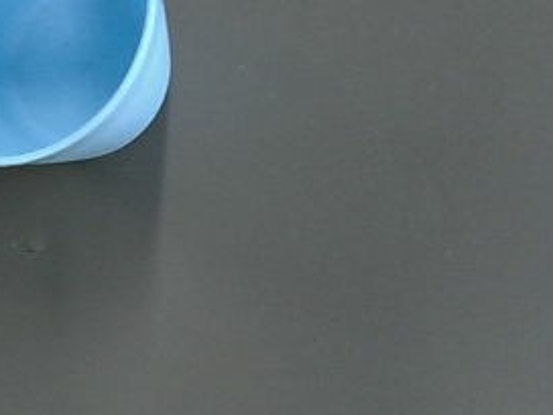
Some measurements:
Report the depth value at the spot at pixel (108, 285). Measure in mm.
289
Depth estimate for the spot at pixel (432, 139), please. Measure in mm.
287
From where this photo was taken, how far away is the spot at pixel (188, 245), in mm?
289
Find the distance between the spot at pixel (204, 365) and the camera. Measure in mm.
286
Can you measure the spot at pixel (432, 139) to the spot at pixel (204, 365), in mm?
95
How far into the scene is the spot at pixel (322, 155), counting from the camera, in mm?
288
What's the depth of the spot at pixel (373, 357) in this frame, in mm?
284
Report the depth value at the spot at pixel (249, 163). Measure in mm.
289
